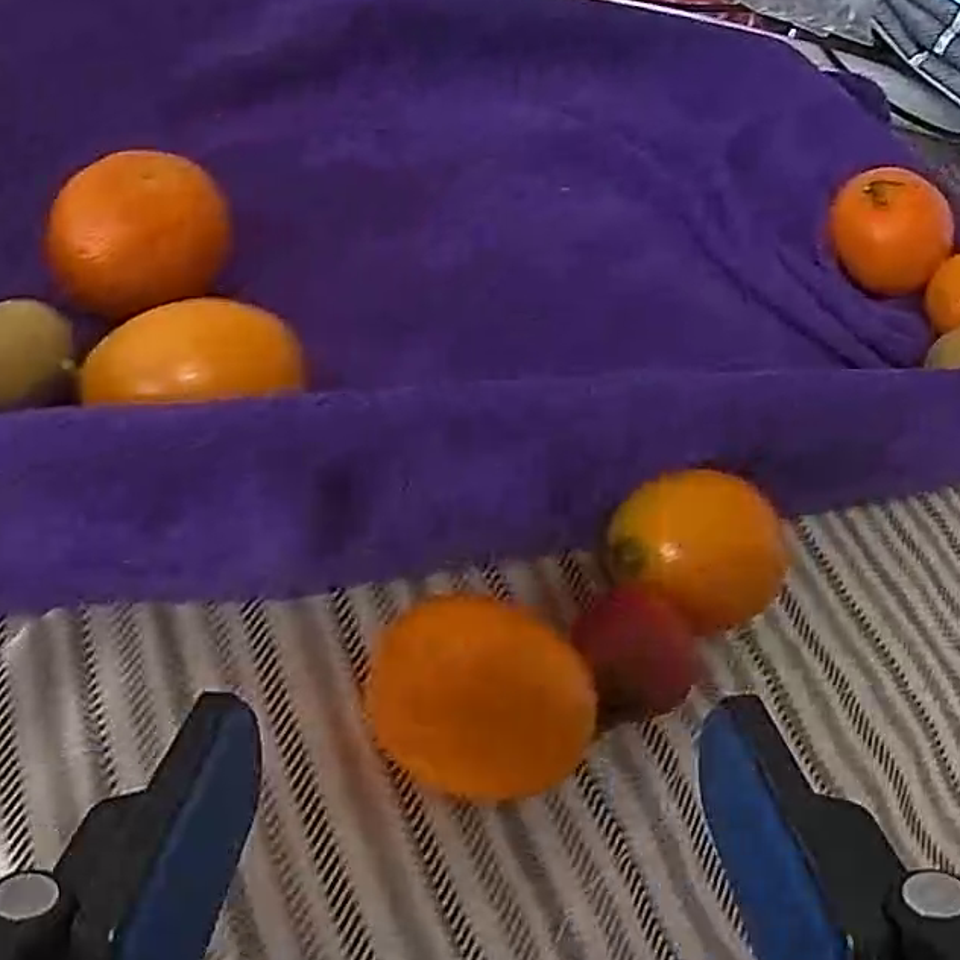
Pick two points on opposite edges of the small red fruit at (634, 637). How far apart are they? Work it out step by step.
Actual size ≈ 2.3 cm
Endpoints: (614, 587), (664, 713)
Size in the image = √((664 − 614)² + (713 − 587)²) = 136 px
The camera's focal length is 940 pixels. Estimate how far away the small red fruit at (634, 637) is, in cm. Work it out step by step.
Depth = focal length × actual size ÷ size in the image = 940 × 2.3 ÷ 136 = 15.9 cm
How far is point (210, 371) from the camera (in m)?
0.155
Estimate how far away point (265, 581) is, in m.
0.160
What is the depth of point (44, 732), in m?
0.136
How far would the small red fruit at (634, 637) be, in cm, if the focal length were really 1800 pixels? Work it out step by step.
Depth = focal length × actual size ÷ size in the image = 1800 × 2.3 ÷ 136 = 30.4 cm
